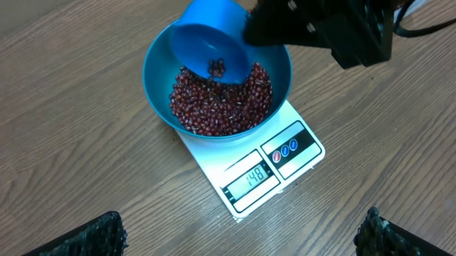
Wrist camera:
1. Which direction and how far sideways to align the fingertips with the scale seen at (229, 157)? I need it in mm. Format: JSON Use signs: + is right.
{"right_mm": -21}
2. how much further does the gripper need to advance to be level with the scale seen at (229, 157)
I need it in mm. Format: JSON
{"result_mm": 211}
